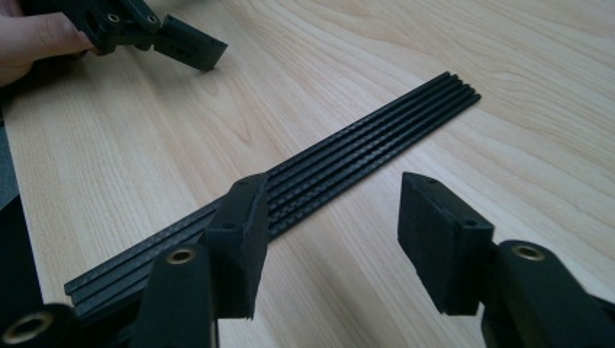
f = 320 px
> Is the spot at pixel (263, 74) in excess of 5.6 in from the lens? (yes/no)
Yes
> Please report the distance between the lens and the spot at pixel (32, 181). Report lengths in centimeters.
18.1
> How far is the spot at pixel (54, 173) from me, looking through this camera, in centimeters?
18.3
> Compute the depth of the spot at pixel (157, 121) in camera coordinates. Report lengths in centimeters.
19.8
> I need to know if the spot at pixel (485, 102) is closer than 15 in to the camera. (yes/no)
Yes
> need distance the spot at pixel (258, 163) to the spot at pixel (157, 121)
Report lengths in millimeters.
75
